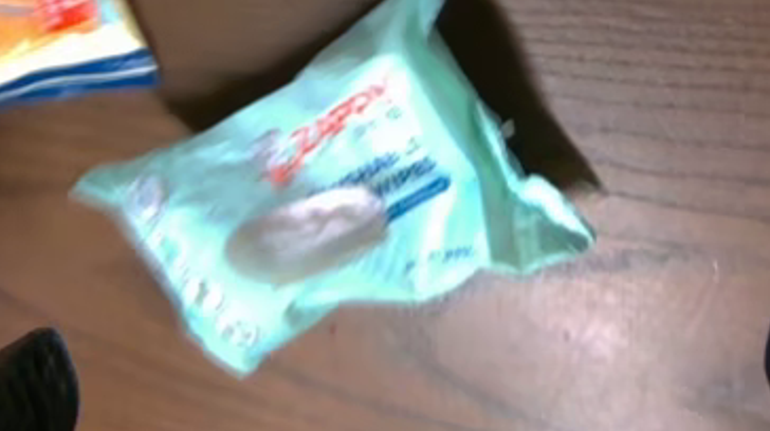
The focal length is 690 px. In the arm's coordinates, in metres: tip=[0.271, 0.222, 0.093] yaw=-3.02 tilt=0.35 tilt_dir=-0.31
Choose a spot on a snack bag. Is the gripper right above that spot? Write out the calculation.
Snack bag: pixel (347, 197)
Spot straight below the gripper: (498, 185)
Error right in the image: about -0.034 m
Error up in the image: about -0.004 m
Image right, in the arm's axes = (cos(yaw), sin(yaw)) = (cos(-3.02), sin(-3.02)) = (-0.993, -0.121)
Image up, in the arm's axes = (-sin(yaw), cos(yaw)) = (0.121, -0.993)
Move = error right * image right + error up * image up = -0.034 * (-0.993, -0.121) + (-0.004) * (0.121, -0.993) = (0.033, 0.008) m
Target = tip + move = (0.271, 0.222) + (0.033, 0.008) = (0.304, 0.230) m
Distance to move = sqrt(0.033^2 + 0.008^2) = 0.034 m
Lined up (within 0.02 m)? 0.034 >= 0.02, so no
